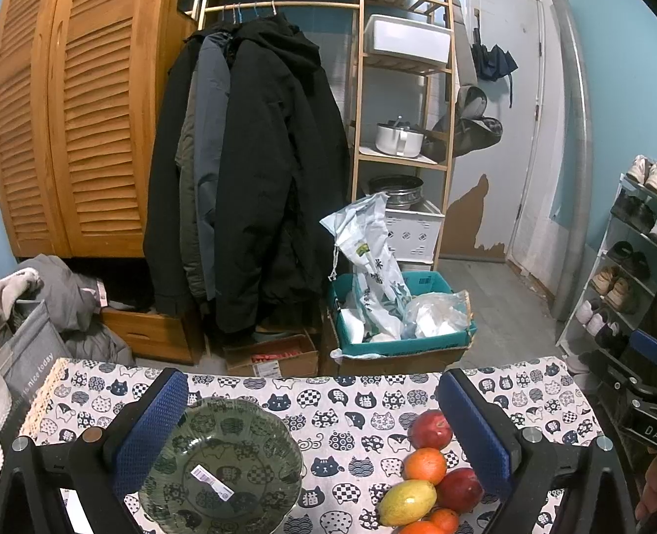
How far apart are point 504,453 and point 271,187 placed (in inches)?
24.21

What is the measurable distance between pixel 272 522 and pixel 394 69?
1.25 meters

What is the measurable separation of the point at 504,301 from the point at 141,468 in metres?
1.78

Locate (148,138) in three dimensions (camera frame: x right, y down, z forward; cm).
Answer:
(-42.0, -31.3, 58.1)

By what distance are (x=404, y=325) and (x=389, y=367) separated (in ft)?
0.36

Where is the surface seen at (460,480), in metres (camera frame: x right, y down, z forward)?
(0.189, 0.289, 0.311)

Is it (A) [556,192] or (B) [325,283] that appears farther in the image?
(A) [556,192]

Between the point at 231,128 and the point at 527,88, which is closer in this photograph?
the point at 231,128

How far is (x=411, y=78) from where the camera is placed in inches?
37.43

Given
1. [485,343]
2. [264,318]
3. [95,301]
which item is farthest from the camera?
[485,343]

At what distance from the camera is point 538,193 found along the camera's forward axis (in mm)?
1577

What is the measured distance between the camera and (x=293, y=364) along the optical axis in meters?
0.84

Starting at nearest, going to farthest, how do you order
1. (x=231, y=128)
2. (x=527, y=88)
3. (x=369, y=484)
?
(x=369, y=484), (x=231, y=128), (x=527, y=88)

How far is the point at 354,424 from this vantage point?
43.9 cm

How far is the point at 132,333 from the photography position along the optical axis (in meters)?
0.85

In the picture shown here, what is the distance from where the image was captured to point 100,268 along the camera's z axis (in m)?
0.87

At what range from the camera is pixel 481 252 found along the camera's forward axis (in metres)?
1.89

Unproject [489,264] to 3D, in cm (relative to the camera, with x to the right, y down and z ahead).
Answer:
(111.0, -3.0, 187.7)

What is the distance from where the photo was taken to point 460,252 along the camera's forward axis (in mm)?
1878

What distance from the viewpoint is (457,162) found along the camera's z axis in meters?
1.58

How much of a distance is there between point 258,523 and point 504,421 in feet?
1.29

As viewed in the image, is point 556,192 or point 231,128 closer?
point 231,128

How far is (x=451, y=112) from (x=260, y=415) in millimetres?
910
